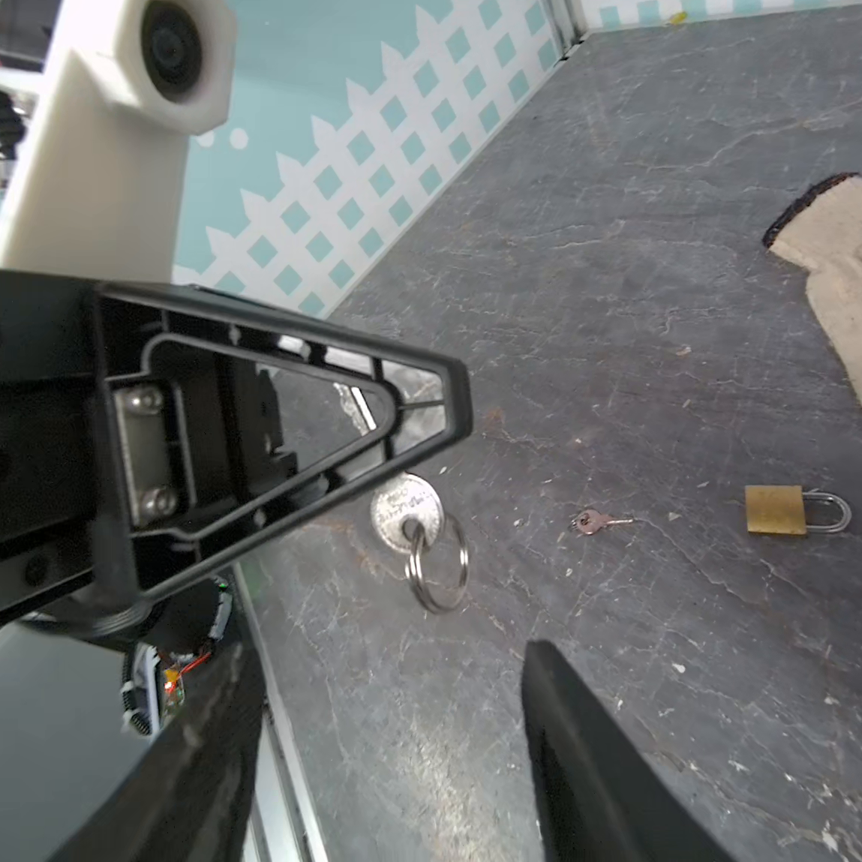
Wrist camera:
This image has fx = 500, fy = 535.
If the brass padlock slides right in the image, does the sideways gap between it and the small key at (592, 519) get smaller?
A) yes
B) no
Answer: B
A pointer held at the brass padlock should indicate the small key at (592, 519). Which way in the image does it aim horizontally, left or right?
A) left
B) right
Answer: A
